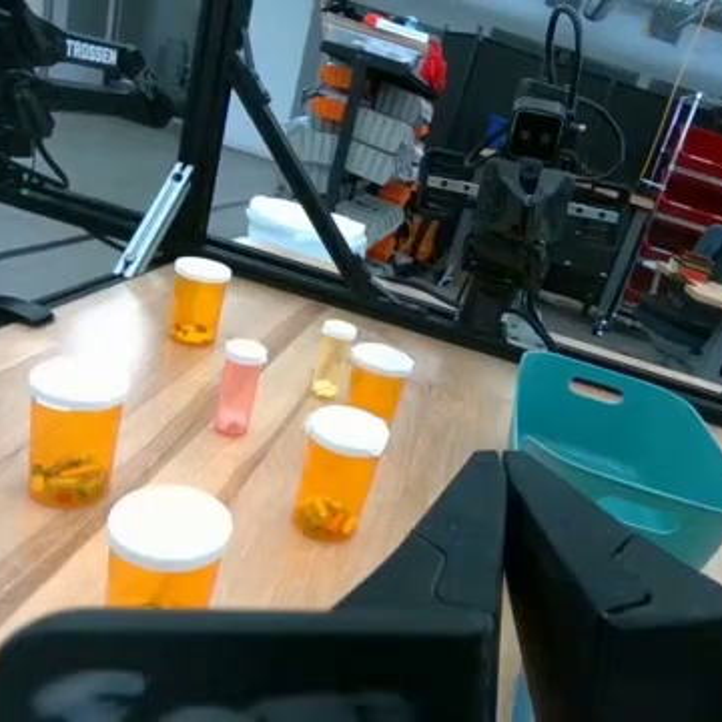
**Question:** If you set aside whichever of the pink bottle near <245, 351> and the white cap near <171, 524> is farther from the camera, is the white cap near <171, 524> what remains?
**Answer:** Yes.

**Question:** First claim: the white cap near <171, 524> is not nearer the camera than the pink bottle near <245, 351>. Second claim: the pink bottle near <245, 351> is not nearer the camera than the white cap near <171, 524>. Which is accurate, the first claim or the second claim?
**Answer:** The second claim.

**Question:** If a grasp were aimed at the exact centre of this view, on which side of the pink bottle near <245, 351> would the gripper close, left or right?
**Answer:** Right.

